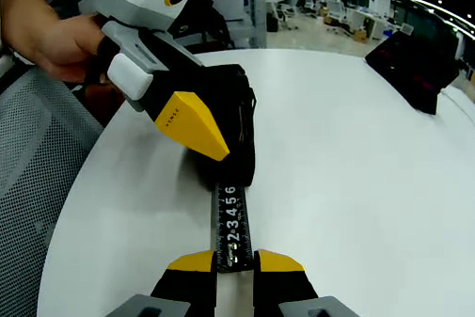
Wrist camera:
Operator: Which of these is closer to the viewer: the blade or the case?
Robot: blade
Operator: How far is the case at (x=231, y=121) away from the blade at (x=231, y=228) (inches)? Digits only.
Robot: 2.9
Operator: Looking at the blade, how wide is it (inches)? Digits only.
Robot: 0.9
